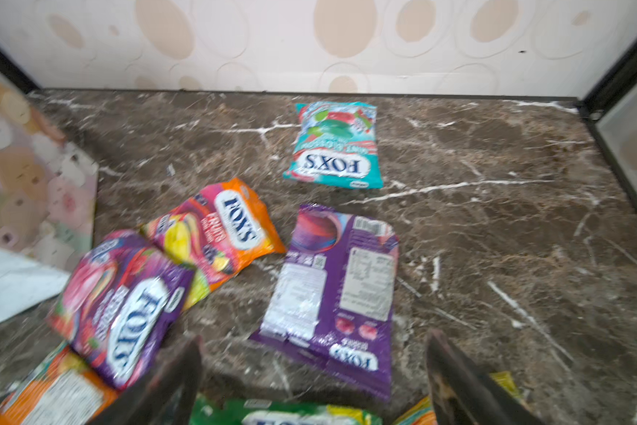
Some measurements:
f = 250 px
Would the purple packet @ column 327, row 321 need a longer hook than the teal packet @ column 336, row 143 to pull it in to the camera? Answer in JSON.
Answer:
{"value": "no"}
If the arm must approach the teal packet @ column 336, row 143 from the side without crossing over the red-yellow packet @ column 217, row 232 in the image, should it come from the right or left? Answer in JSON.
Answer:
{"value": "right"}
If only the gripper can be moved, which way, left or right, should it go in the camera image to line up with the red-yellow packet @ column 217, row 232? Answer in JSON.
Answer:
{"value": "left"}
